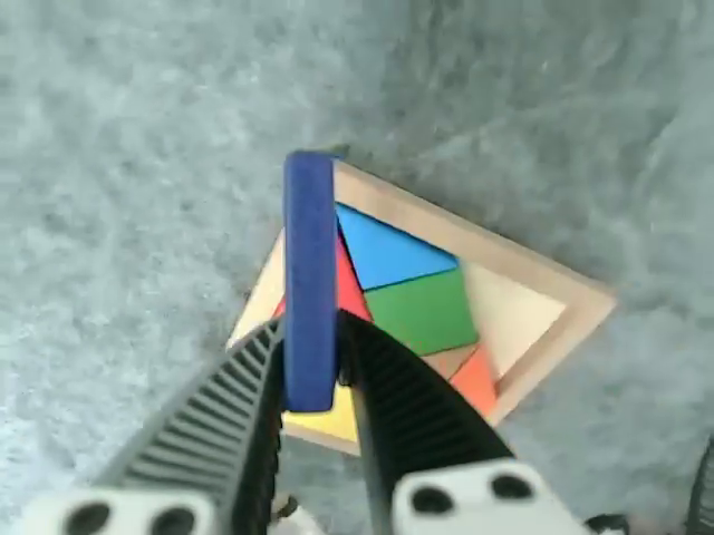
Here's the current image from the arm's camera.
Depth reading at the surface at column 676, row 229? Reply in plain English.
Looks like 18.2 cm.

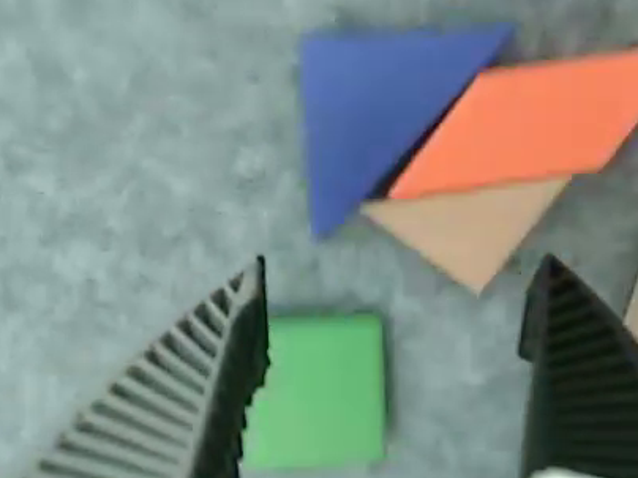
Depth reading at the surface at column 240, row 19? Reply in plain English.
Looks like 16.3 cm.

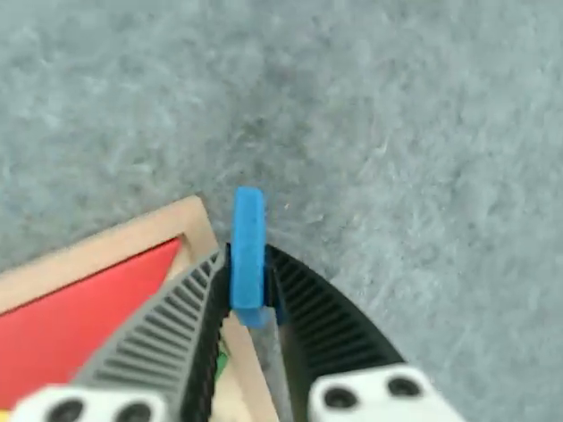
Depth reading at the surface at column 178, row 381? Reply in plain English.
Looks like 7.7 cm.

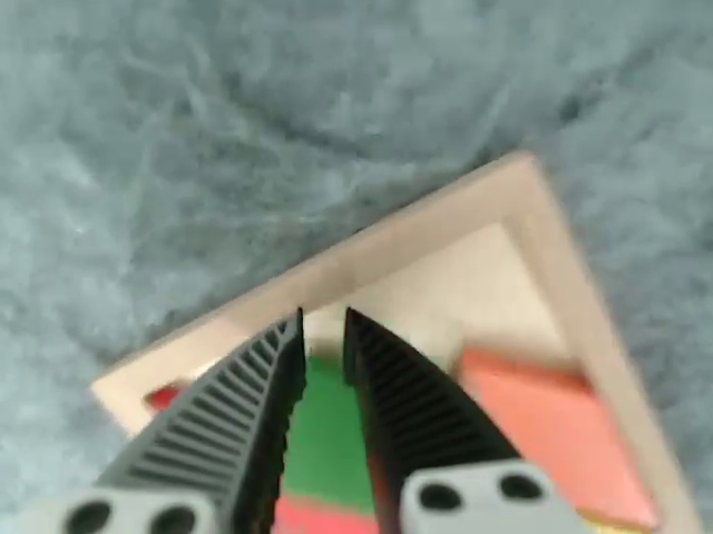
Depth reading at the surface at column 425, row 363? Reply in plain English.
Looks like 10.5 cm.

